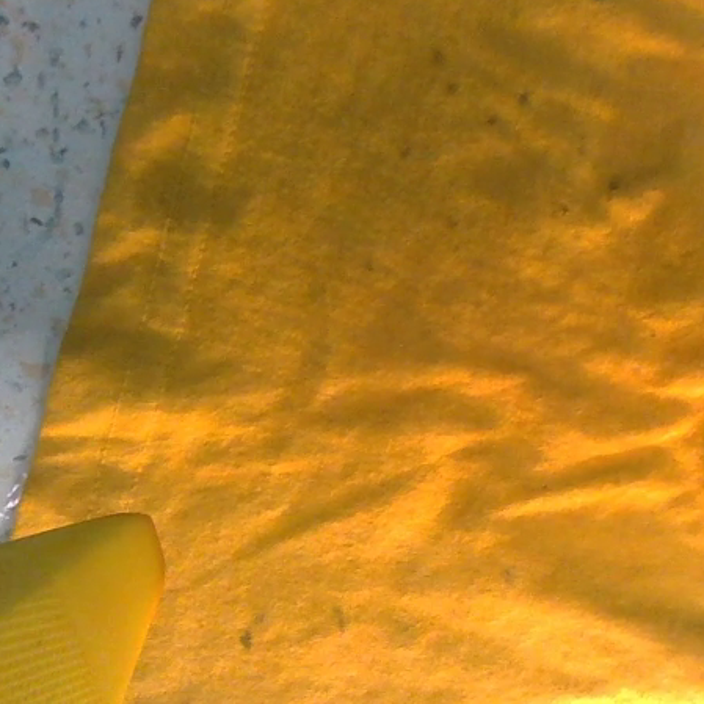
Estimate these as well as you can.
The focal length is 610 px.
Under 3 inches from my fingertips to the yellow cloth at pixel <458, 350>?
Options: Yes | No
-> Yes
